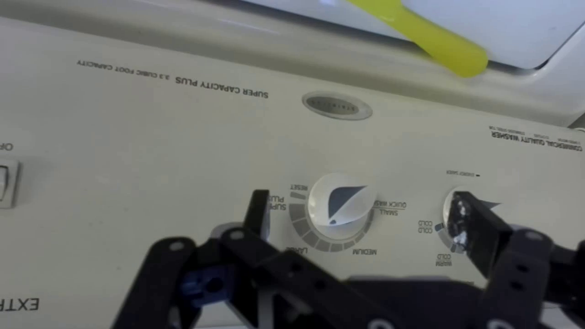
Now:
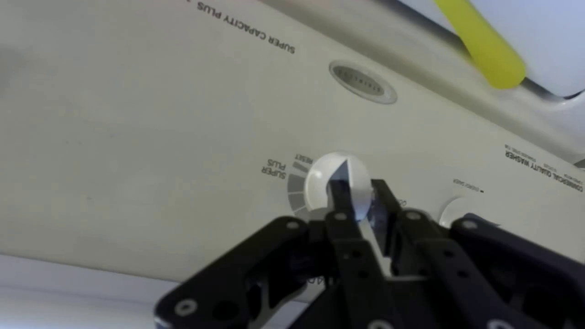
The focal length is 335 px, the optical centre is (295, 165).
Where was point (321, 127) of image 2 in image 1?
[308, 155]
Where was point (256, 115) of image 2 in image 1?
[247, 159]
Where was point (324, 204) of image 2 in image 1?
[327, 224]
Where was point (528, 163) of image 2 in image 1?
[517, 138]
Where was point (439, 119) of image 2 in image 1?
[418, 119]
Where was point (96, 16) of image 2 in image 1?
[94, 113]
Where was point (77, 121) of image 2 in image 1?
[95, 204]
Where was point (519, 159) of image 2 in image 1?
[507, 136]
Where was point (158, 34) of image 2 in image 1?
[148, 113]
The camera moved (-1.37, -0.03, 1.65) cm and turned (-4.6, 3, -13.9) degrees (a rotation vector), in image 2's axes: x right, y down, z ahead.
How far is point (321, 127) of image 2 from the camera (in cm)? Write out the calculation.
In image 1: (308, 155)
Lens distortion: small
Corrected for the turn = (308, 155) rotated by (4.6, -3, 13.9) degrees = (296, 130)
Disparity in x = 296 − 321 = -25 px
Pixels from centre = 296 − 295 = 1 px
Depth = (focal length × move right − pixels from centre × move ahead) / disparity = (335 × (-1.37) − 1 × 1.65) / (-25) = (-458.95 − 1.65) / (-25) = -460.6 / (-25) = 18.4 cm
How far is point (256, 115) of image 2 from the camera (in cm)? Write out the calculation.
In image 1: (247, 159)
Lens distortion: small
Corrected for the turn = (247, 159) rotated by (4.6, -3, 13.9) degrees = (235, 118)
Disparity in x = 235 − 256 = -21 px
Pixels from centre = 235 − 295 = -60 px
Depth = (focal length × move right − pixels from centre × move ahead) / disparity = (335 × (-1.37) − (-60) × 1.65) / (-21) = (-458.95 − (-99)) / (-21) = -359.95 / (-21) = 17.1 cm
